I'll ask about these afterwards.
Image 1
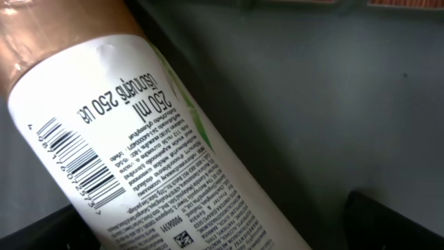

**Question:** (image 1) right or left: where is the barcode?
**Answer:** left

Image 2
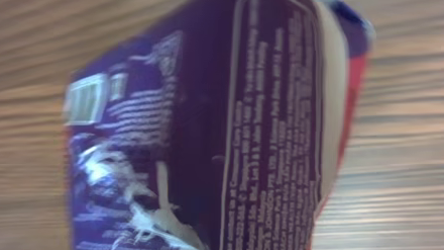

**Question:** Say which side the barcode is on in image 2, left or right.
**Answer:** left

